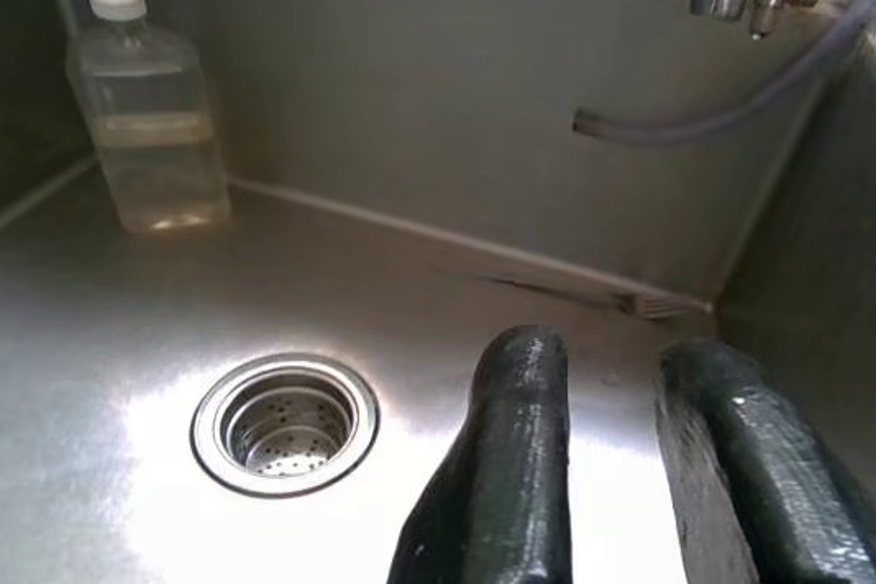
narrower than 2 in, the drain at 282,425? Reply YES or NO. NO.
